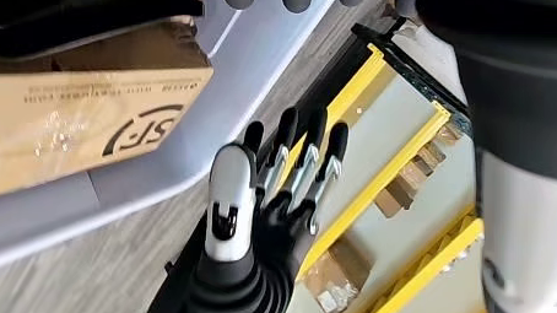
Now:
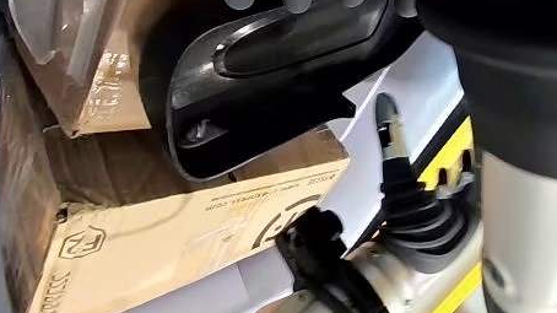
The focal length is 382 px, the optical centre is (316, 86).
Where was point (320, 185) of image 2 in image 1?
[180, 94]
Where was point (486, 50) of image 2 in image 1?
on the gripper
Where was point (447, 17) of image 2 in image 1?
on the gripper
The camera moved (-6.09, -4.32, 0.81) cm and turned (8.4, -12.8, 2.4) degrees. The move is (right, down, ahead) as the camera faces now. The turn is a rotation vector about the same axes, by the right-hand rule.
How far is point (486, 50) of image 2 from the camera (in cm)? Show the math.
Match in image 1: it moves with the camera, so can't triangulate
Depth by eye ≈ 6.3 cm
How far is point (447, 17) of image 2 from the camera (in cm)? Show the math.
Match in image 1: it moves with the camera, so can't triangulate
Depth by eye ≈ 6.9 cm
